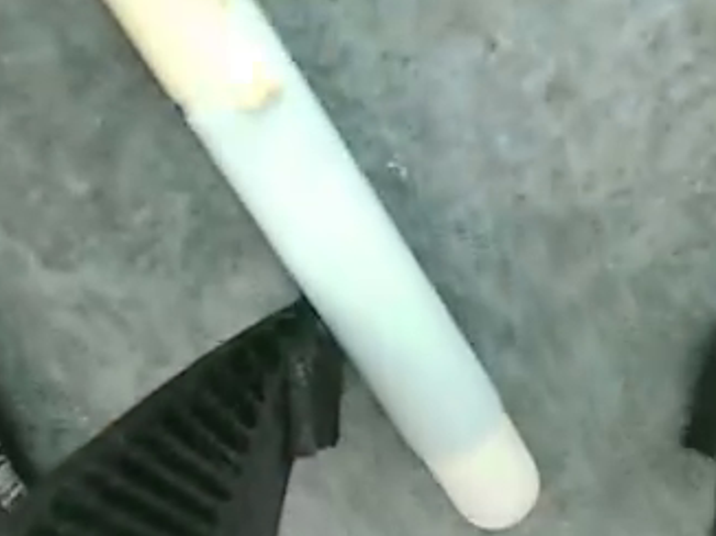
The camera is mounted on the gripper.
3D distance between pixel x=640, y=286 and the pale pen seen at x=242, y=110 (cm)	5
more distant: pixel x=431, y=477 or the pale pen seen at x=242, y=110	pixel x=431, y=477
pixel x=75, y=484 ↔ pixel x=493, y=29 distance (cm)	6
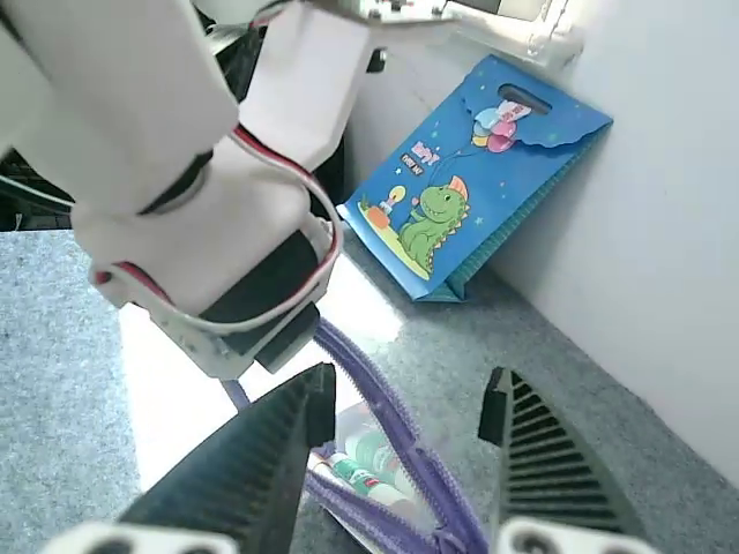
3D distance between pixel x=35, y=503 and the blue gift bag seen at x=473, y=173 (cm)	44
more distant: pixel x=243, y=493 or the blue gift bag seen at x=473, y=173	blue gift bag seen at x=473, y=173
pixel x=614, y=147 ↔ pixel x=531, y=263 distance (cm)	16
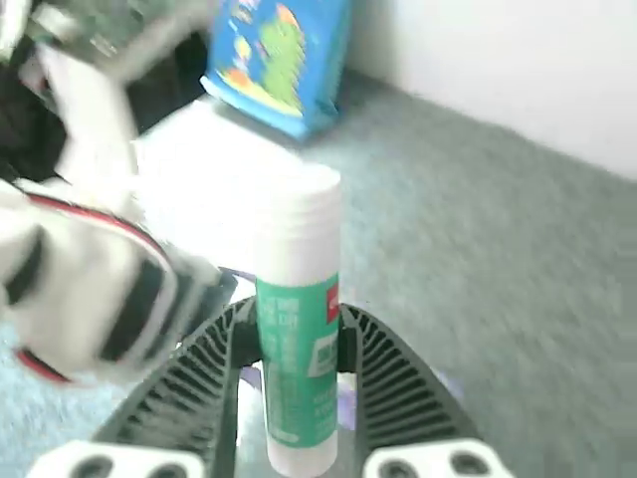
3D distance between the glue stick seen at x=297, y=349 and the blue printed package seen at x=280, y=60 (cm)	47
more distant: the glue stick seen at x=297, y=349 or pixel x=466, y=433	glue stick seen at x=297, y=349
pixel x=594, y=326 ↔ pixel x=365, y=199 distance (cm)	24
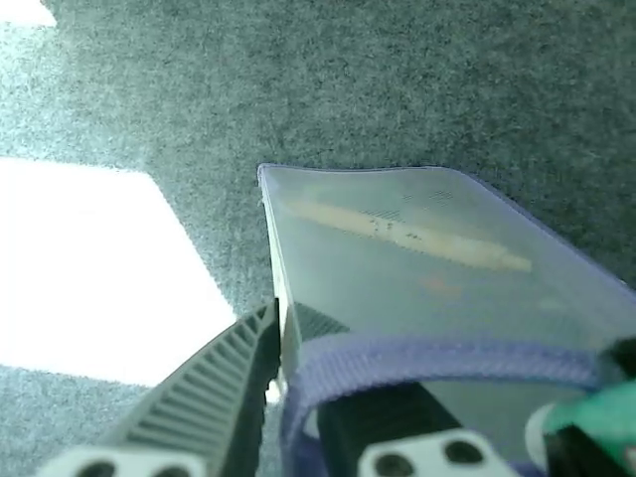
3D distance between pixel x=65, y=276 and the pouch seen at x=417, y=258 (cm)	22
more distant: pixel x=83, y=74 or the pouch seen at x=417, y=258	pixel x=83, y=74
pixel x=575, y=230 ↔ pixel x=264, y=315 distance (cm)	23
